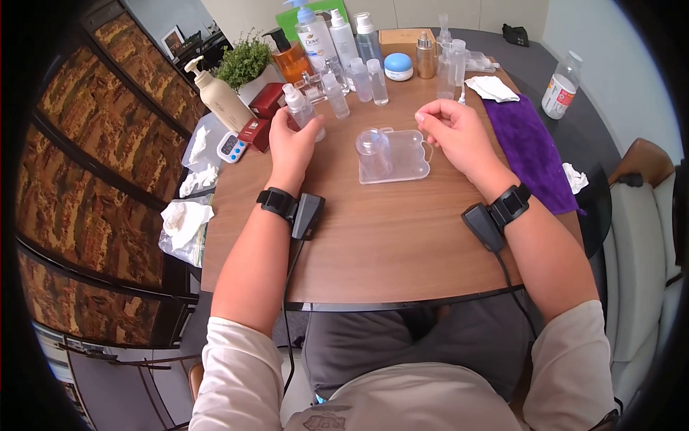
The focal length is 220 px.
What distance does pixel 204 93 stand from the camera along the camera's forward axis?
328 mm

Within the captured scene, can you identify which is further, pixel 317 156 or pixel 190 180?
pixel 190 180

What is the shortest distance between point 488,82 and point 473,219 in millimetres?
343

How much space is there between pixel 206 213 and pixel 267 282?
0.27 metres

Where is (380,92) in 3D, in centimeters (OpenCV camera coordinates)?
(5.4, -24.7, 39.6)

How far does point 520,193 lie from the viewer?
8.61 inches

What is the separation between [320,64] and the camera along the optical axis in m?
0.41

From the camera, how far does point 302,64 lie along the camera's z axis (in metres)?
0.40

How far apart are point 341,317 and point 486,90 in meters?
0.57

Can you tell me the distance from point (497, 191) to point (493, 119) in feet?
0.67

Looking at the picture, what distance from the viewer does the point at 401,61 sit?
0.40 meters

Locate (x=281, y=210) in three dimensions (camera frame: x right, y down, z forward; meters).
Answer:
(-0.104, -0.008, 0.311)

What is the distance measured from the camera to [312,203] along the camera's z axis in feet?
1.04

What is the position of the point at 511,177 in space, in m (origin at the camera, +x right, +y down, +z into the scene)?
(0.200, -0.049, 0.226)

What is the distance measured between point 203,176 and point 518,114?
764mm

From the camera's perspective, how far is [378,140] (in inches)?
11.48

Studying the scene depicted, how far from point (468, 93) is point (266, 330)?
23.09 inches

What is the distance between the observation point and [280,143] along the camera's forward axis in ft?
1.05

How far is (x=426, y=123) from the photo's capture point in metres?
0.27
